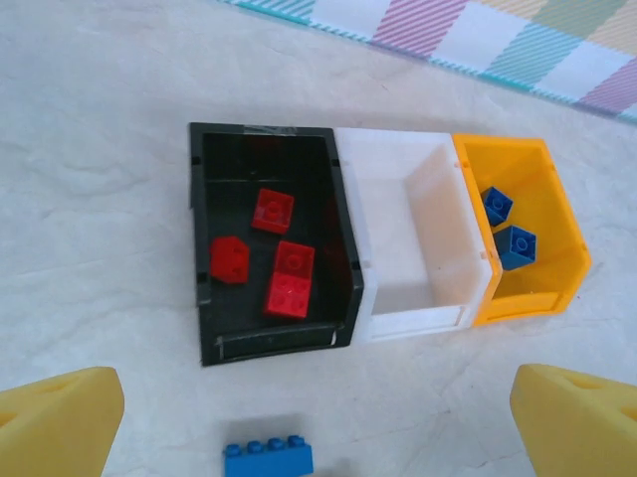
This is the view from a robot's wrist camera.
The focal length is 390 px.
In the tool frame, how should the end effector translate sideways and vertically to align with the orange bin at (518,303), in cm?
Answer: Right 19.8 centimeters, then down 14.7 centimeters
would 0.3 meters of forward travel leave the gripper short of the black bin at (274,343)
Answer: No
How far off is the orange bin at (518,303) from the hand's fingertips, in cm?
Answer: About 34.5 centimeters
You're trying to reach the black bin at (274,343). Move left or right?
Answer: Left
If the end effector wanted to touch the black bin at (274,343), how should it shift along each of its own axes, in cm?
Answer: Left 3.0 centimeters, then down 13.1 centimeters, then forward 16.7 centimeters
